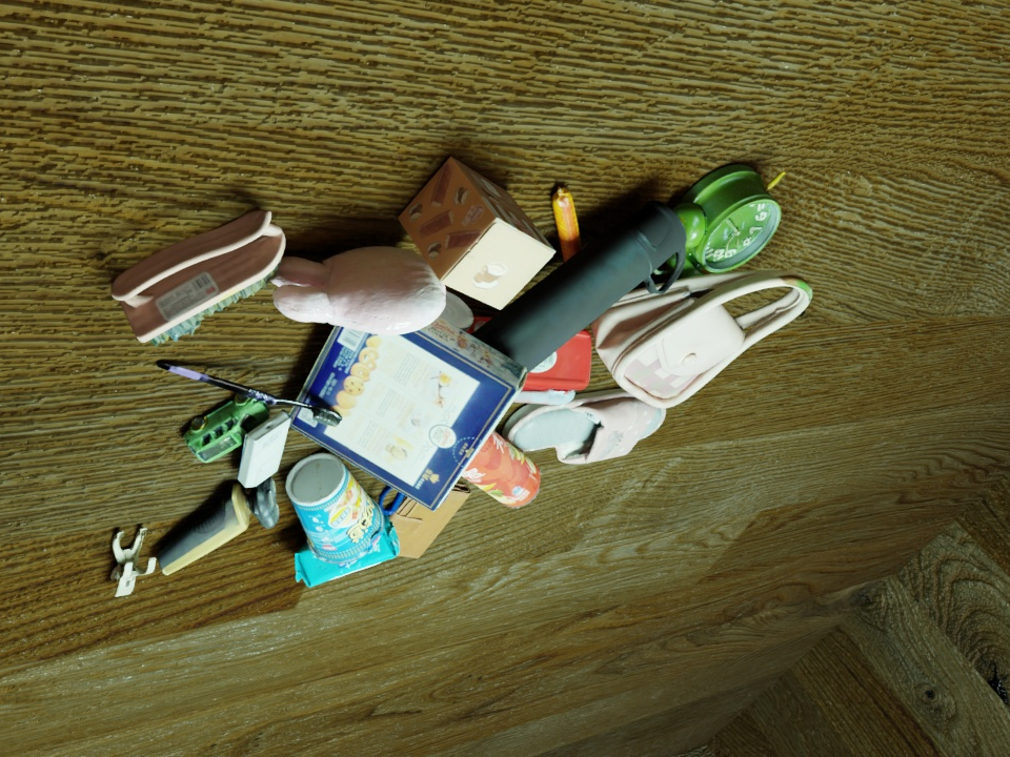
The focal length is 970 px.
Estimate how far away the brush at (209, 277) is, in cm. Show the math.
Edge pixels: (127, 320), (281, 228)
Real size across the view ≈ 14.7 cm
Size in pixels = √((281 - 127)² + (320 - 228)²) = 179 px
Distance from the camera = focal length × real size / size in pixels = 970 × 14.7 / 179 = 79.7 cm
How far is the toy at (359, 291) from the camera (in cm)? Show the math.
Edge pixels: (273, 292), (446, 292)
Real size across the view ≈ 15.3 cm
Size in pixels = 446 - 273 = 173 px
Distance from the camera = focal length × real size / size in pixels = 970 × 15.3 / 173 = 85.8 cm
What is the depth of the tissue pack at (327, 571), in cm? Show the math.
Edge pixels: (294, 574), (398, 536)
Real size across the view ≈ 13.7 cm
Size in pixels = √((398 - 294)² + (574 - 536)²) = 111 px
Distance from the camera = focal length × real size / size in pixels = 970 × 13.7 / 111 = 119.7 cm
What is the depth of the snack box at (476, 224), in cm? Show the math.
Edge pixels: (421, 188), (525, 286)
Real size across the view ≈ 13.0 cm
Size in pixels = √((525 - 421)² + (286 - 188)²) = 143 px
Distance from the camera = focal length × real size / size in pixels = 970 × 13.0 / 143 = 88.2 cm
